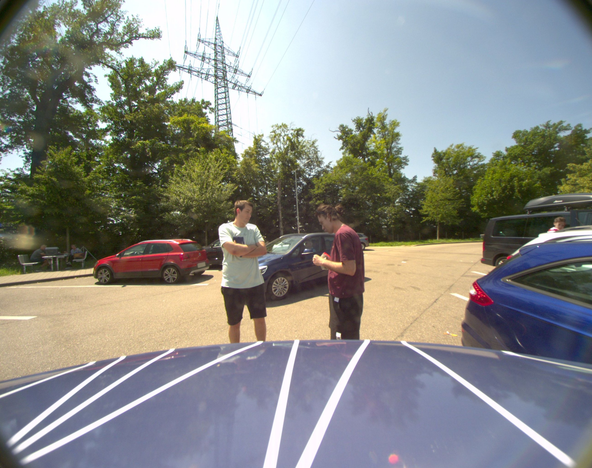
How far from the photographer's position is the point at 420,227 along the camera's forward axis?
34825 mm

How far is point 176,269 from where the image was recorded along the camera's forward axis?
676 centimetres

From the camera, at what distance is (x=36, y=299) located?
6120mm

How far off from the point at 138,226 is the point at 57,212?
8632 mm

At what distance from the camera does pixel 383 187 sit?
31.0 metres

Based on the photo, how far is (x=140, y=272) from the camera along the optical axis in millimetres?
6901

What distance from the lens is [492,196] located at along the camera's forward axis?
25321 mm

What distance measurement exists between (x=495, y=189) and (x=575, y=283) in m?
32.0

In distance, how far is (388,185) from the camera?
2970 centimetres

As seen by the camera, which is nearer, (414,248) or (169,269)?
(169,269)

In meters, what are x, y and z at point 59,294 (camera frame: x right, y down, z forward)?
(-7.48, 1.84, 6.56)

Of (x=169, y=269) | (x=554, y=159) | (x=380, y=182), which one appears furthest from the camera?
(x=554, y=159)

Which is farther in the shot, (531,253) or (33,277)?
(33,277)

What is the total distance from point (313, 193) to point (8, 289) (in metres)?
24.1

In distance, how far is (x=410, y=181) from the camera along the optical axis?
130ft

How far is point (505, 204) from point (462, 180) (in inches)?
562

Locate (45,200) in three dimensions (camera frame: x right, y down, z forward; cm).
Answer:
(-1336, -187, 1104)

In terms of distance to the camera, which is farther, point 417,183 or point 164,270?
point 417,183

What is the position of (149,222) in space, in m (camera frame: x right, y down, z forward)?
(-15.82, -1.45, 22.34)

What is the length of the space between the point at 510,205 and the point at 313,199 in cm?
2260

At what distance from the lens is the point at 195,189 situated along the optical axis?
1536cm

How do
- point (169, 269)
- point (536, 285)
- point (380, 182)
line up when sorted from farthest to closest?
point (380, 182) > point (169, 269) > point (536, 285)

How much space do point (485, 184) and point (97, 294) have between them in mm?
37419
